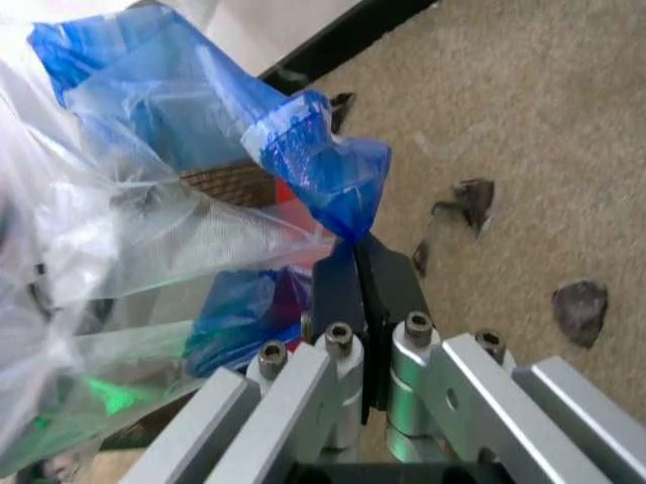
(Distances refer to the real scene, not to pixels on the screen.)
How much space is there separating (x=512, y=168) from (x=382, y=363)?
0.286 m

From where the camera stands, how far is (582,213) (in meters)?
0.273

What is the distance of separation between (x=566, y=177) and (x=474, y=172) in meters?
0.077

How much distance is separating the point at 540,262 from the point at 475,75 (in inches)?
6.96

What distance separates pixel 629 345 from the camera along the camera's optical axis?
0.235m

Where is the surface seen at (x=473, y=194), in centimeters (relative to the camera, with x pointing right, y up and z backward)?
(15.6, 3.8, -32.9)

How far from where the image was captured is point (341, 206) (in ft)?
0.387

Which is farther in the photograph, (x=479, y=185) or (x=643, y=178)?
(x=479, y=185)

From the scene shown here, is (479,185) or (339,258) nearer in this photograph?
(339,258)

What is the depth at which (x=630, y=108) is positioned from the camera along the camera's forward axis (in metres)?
0.275

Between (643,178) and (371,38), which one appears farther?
(371,38)

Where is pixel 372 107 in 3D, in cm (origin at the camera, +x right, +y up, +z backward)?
(7.2, 13.8, -43.8)

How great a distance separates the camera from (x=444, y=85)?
1.262 feet

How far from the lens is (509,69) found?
345 millimetres

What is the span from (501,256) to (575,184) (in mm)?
76

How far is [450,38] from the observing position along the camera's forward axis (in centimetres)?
39.8

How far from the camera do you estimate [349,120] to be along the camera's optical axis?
45.6cm

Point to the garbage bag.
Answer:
[323, 171]
